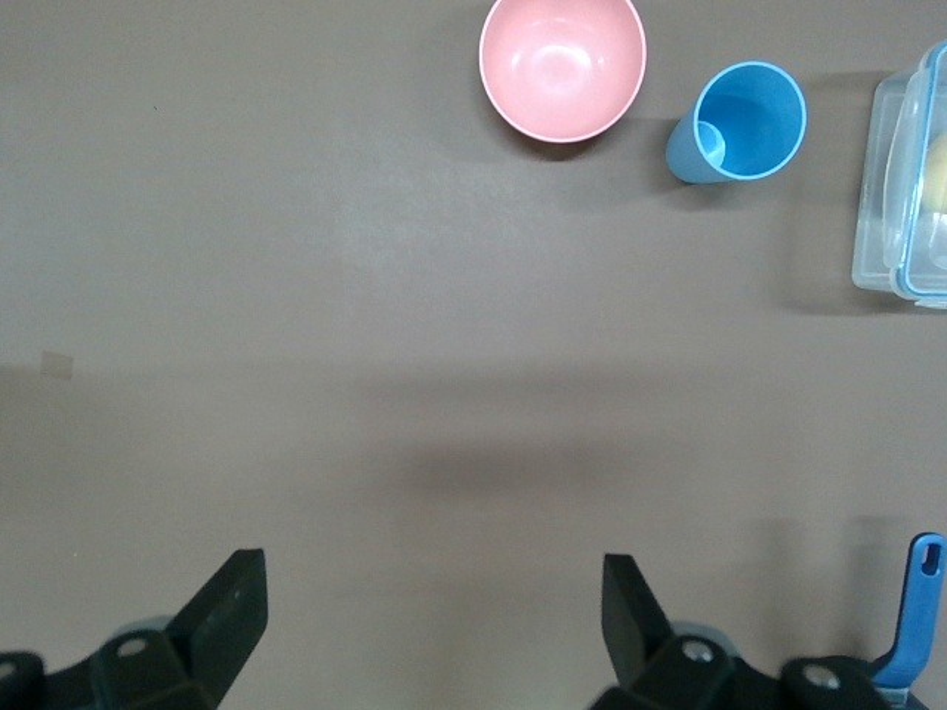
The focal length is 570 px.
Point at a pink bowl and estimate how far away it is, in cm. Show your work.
Pixel: (563, 67)
Opposite edges: (480, 71), (644, 71)
Size in the image = 644 − 480 = 164 px
Actual size ≈ 13.6 cm
Depth = focal length × actual size / size in the image = 570 × 13.6 / 164 = 47.3 cm
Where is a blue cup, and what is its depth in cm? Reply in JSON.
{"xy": [747, 122], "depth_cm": 47.9}
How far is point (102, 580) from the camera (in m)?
0.58
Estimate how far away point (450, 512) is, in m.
0.57
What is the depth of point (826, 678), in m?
0.09
